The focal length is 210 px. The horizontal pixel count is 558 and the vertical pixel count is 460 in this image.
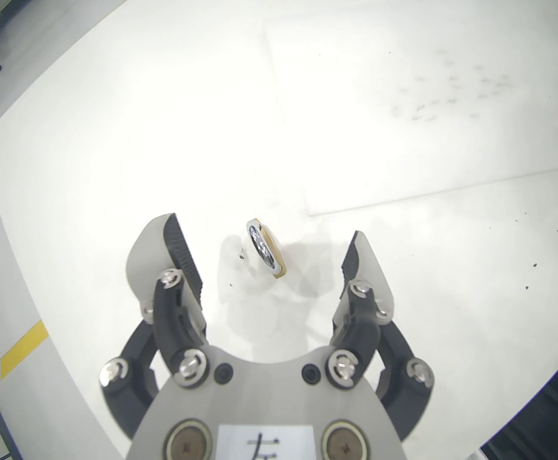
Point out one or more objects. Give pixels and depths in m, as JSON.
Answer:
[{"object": "bench", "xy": [348, 109], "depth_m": 0.179}, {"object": "lock", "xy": [267, 252], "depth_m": 0.117}]

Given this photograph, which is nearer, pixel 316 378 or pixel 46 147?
pixel 316 378

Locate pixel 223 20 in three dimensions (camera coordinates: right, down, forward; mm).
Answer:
(-50, -220, 204)

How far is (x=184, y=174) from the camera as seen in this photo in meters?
0.192

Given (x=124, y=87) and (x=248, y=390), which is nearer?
(x=248, y=390)

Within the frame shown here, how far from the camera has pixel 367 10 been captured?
186mm

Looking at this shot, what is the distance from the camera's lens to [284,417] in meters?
0.051

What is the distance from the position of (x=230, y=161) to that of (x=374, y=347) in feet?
0.565

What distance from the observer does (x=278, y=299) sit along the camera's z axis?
0.173 m

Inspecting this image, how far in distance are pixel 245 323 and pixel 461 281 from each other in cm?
17.8

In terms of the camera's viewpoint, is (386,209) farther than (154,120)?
No

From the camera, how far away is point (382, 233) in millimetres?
168

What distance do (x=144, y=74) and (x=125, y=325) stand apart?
25.5 centimetres

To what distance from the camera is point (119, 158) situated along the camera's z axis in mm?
203

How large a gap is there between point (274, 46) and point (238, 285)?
228 mm

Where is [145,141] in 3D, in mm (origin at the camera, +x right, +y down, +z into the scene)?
(-124, -88, 201)

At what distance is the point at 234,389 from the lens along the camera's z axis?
0.184ft

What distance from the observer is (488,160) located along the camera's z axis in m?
0.162
